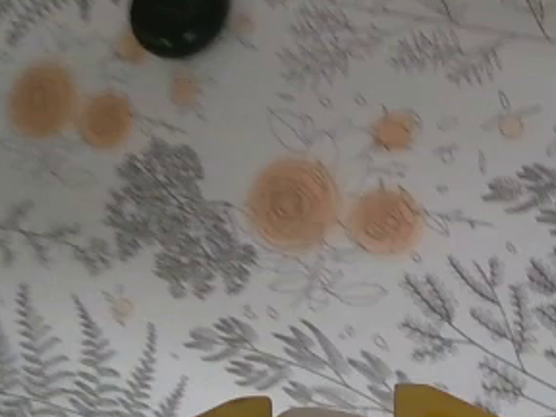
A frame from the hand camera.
<question>What's the z-distance of the spot at pixel x=85, y=367 from the camera? Report lengths in cm.</question>
<answer>Roughly 35.4 centimetres</answer>
<question>What's the z-distance of the spot at pixel x=348, y=20 from the camera? Report lengths in cm.</question>
<answer>Roughly 33.2 centimetres</answer>
<question>What's the z-distance of the spot at pixel x=379, y=394 from the camera? Report lengths in cm.</question>
<answer>Roughly 30.6 centimetres</answer>
<question>What's the z-distance of the spot at pixel x=294, y=352 from the camera? Report lengths in cm.</question>
<answer>Roughly 32.0 centimetres</answer>
<question>What's the z-distance of the spot at pixel x=456, y=410 from the camera? Report lengths in cm.</question>
<answer>Roughly 8.5 centimetres</answer>
<question>What's the z-distance of the spot at pixel x=497, y=369 from the camera? Report lengths in cm.</question>
<answer>Roughly 29.1 centimetres</answer>
<question>Judging from the image, how far is the spot at pixel x=348, y=20 from the spot at pixel x=85, y=367? Report lengths in cm.</question>
<answer>Roughly 19.7 centimetres</answer>
<question>Does the spot at pixel x=288, y=400 lie beyond 50 centimetres of the camera? Write 1 for yes and 0 for no.</question>
<answer>0</answer>
